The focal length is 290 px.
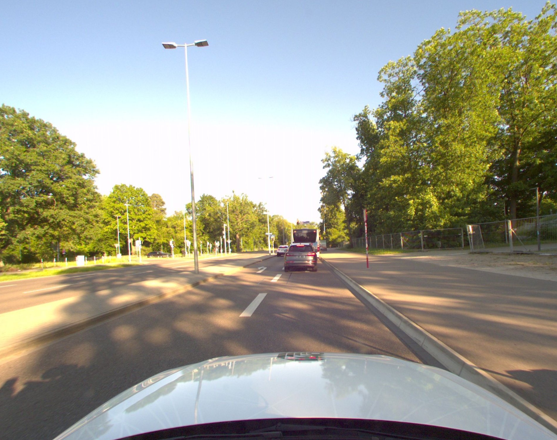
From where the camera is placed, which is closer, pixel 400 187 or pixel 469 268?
pixel 469 268

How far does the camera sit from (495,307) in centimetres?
506

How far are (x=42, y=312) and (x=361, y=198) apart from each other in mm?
51410

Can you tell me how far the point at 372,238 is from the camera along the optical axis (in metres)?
45.9

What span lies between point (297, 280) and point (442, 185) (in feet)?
100

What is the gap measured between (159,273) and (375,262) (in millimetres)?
13476

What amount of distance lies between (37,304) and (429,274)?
1267 centimetres

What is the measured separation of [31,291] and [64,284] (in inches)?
83.0

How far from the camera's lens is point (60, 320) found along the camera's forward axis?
5.71m

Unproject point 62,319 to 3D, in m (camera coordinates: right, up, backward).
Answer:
(-4.23, -1.96, -5.82)

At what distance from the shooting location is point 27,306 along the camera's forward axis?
8181mm

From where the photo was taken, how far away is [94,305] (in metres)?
7.01

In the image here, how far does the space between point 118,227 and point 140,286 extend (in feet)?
266

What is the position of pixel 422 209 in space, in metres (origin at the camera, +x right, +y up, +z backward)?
(15.44, 1.13, -29.57)

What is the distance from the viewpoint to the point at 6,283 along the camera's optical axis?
16776 mm

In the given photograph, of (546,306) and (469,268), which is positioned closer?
(546,306)

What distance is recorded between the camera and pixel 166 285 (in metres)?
10.5

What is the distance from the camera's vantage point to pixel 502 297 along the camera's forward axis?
5791mm

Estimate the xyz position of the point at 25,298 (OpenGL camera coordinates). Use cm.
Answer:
(-823, -257, -981)

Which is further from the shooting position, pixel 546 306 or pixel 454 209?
pixel 454 209

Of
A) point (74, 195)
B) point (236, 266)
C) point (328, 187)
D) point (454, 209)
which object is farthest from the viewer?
point (328, 187)

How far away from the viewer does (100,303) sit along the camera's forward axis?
757cm

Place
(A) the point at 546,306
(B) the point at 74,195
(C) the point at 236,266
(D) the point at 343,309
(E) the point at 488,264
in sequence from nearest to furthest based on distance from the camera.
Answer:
1. (A) the point at 546,306
2. (D) the point at 343,309
3. (E) the point at 488,264
4. (C) the point at 236,266
5. (B) the point at 74,195
